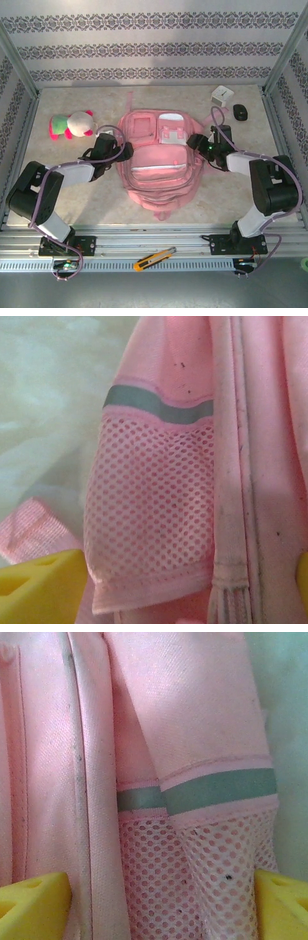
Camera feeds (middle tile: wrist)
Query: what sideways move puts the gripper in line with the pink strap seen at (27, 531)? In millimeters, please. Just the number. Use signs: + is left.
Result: 77
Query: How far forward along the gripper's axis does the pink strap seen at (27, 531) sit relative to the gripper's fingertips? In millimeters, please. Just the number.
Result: 23
